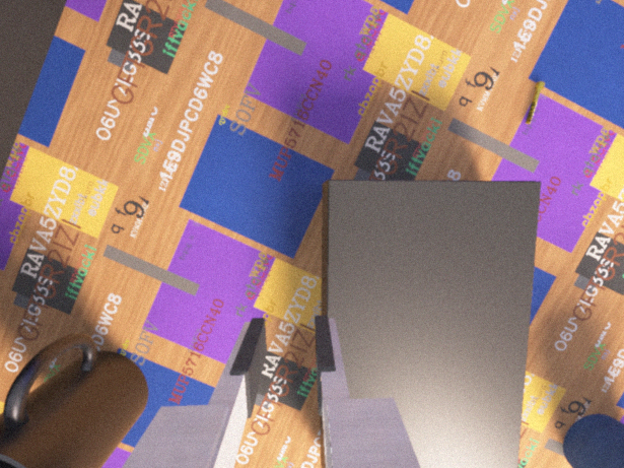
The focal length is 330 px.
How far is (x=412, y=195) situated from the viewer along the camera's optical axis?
21.0 cm

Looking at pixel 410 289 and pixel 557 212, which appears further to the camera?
pixel 557 212

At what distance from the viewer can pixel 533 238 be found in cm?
21.4

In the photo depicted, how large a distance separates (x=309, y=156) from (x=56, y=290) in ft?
0.782

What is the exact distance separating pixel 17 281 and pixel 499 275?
14.59 inches

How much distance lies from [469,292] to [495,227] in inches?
1.77

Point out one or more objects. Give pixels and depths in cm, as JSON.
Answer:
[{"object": "bolt", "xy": [535, 101], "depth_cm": 26.7}, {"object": "box", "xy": [435, 311], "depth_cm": 21.8}, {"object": "mug", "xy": [66, 414], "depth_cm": 21.2}]

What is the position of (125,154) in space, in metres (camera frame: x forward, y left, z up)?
(0.268, 0.149, 0.063)

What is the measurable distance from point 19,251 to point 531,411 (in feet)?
1.518

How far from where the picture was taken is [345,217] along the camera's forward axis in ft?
0.689

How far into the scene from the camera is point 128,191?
10.69 inches

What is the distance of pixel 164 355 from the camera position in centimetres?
28.7

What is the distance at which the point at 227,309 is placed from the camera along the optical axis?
28.4 cm

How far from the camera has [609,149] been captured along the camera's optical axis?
0.909 feet

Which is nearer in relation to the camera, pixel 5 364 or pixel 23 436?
pixel 23 436

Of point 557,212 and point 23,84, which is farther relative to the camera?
point 557,212

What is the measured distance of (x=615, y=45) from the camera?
268 millimetres

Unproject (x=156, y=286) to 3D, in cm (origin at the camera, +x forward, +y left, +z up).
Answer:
(28.1, 13.0, -4.4)
